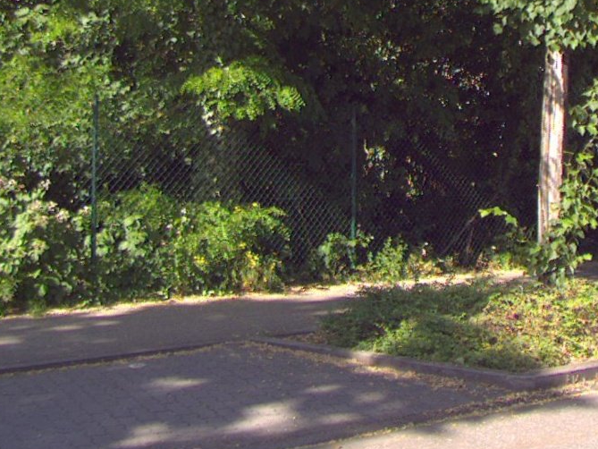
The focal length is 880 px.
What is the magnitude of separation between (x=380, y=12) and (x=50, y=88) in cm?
408

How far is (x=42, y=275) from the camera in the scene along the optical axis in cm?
785

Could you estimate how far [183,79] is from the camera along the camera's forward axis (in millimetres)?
8456

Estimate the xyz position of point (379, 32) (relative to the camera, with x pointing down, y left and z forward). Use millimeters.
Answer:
(-2455, -1064, 11581)

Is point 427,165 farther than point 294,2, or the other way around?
point 427,165

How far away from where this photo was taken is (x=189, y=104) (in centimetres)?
929

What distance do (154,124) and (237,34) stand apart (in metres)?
1.31

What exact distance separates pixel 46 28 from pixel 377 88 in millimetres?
3956

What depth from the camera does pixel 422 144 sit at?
14287 mm

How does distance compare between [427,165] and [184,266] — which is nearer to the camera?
[184,266]

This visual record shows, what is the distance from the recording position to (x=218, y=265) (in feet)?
29.4

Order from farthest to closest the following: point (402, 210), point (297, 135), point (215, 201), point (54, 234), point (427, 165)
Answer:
point (427, 165)
point (402, 210)
point (297, 135)
point (215, 201)
point (54, 234)

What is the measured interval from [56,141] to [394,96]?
432 cm

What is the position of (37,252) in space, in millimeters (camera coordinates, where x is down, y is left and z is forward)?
(233, 2362, 7940)

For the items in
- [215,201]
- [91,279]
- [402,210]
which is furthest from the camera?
[402,210]

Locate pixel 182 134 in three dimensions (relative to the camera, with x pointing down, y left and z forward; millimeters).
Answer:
(-884, 1200, 8941)

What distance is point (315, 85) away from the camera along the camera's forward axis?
1006 centimetres

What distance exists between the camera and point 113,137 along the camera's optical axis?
847 centimetres

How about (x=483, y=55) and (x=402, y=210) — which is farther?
(x=402, y=210)

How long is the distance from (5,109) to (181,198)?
1943 mm

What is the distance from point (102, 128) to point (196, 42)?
1.24 m

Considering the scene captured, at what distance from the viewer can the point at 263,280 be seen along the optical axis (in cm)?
891

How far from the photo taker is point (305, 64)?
32.7 feet
